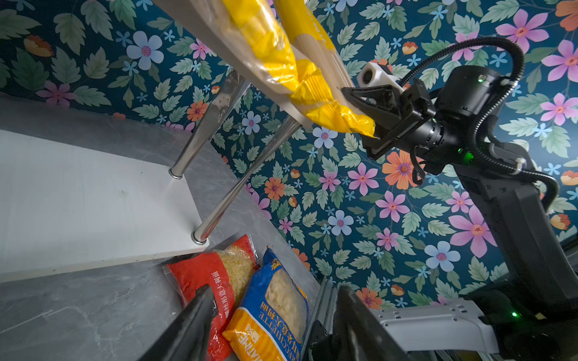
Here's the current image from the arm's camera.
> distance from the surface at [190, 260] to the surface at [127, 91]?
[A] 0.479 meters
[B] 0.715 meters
A
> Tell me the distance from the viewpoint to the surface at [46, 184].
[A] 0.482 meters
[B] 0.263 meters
B
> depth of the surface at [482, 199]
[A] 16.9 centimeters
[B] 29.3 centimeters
B
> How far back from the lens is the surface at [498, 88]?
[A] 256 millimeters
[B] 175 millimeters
A
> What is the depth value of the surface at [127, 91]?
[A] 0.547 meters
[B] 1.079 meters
A
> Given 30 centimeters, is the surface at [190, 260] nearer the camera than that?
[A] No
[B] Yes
A
